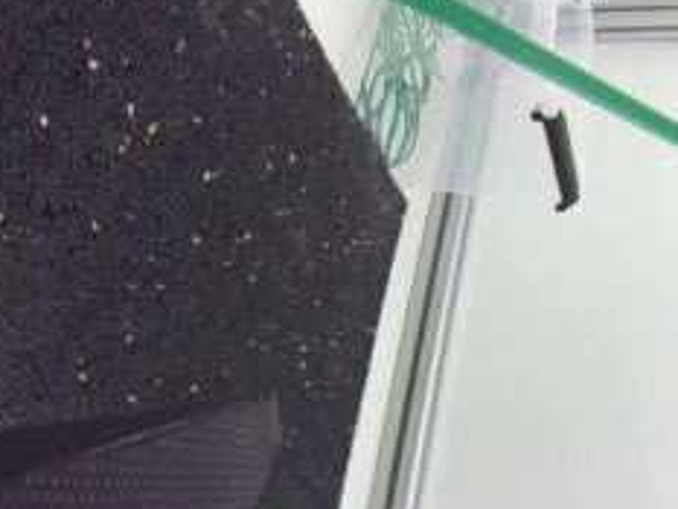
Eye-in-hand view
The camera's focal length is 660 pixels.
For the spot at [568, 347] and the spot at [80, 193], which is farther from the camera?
the spot at [568, 347]
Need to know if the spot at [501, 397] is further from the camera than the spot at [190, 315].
yes
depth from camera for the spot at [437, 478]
approximately 61 cm
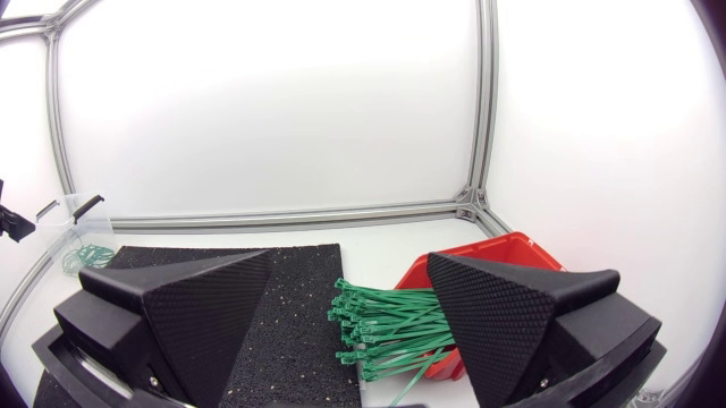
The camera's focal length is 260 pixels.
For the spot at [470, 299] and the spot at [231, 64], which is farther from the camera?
the spot at [231, 64]
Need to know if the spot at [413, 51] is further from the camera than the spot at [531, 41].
yes
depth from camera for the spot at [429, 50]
approximately 51 cm
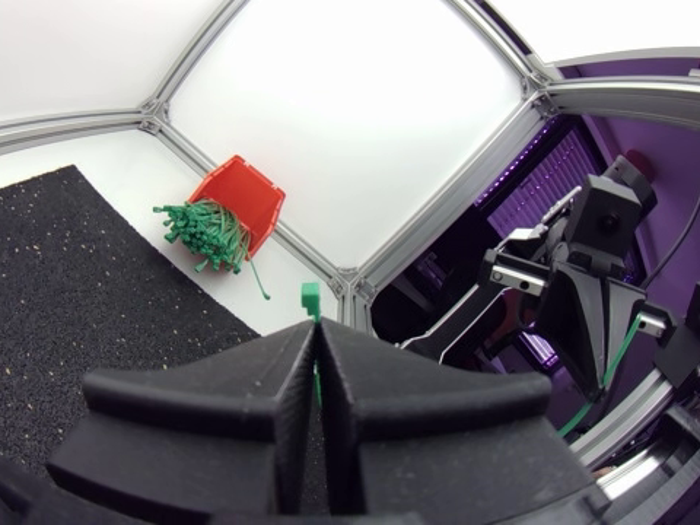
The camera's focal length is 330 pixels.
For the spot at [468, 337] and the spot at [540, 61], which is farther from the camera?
the spot at [468, 337]
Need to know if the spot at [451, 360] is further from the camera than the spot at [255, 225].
yes
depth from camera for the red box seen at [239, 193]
approximately 68 cm
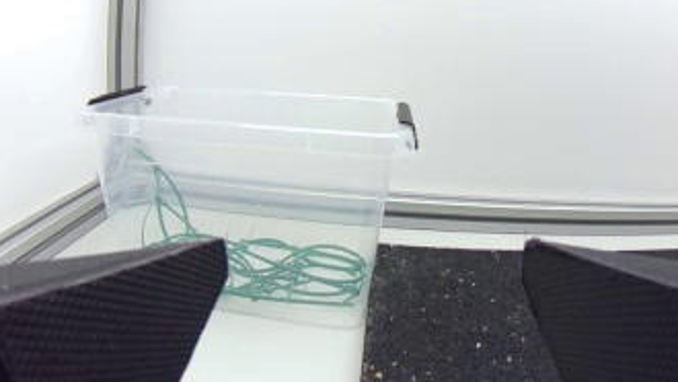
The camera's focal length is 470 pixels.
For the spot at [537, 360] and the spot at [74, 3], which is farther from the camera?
the spot at [74, 3]
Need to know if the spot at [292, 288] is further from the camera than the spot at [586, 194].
no
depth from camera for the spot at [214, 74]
approximately 63 cm
